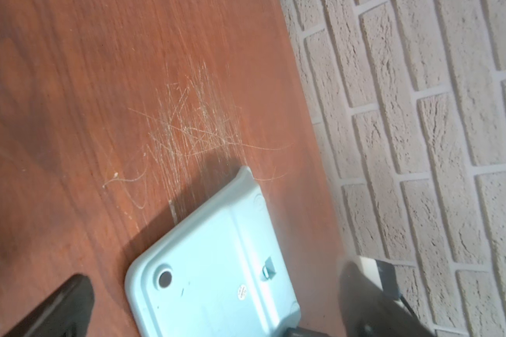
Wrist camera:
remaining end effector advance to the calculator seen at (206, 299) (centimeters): 4.7
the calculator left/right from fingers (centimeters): left: 0.8
